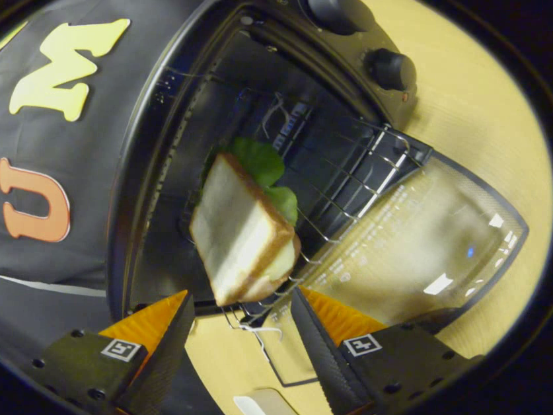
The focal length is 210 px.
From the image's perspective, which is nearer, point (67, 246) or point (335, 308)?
point (335, 308)

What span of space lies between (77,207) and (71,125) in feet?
0.84

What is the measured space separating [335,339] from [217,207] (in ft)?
0.46

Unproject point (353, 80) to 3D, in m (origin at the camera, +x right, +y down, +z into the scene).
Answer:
(0.051, -0.087, 0.100)

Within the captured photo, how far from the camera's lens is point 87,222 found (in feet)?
1.37

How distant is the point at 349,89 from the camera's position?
0.363ft

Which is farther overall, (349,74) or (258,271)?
(258,271)

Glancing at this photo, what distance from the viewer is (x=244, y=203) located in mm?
148

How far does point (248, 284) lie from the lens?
15.2 cm

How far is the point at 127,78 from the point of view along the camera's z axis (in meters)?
0.30

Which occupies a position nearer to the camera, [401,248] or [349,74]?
[349,74]

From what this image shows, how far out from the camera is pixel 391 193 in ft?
0.58

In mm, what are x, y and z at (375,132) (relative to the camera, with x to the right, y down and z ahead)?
(86, -70, 154)

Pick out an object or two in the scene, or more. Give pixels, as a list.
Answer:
- open toaster oven [235,133]
- lowered glass door [420,244]
- wooden table [479,126]

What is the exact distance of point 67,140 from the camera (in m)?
0.29

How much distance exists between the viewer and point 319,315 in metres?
0.11

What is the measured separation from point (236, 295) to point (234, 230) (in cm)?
6.2

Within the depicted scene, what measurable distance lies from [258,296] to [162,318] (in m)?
0.09
